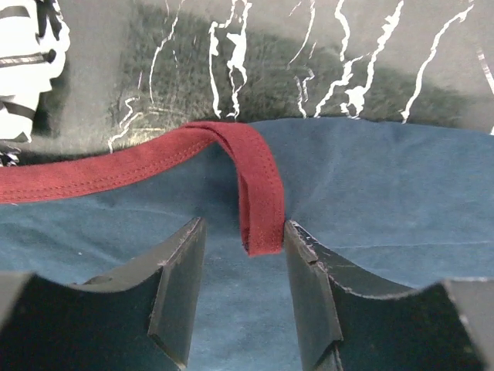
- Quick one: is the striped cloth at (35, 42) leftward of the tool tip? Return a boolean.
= True
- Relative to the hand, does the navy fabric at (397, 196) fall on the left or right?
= right
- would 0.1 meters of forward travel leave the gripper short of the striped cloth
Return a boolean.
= False
